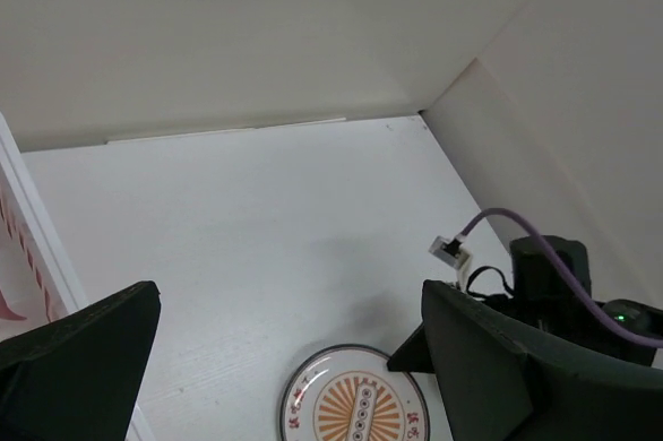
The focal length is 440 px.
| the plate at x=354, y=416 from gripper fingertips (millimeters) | 443 |
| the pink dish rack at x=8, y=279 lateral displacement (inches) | 10.4 to the left |
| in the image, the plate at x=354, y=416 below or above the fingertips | below |
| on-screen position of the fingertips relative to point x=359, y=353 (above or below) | above |
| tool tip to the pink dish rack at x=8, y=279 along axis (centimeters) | 14.5 |
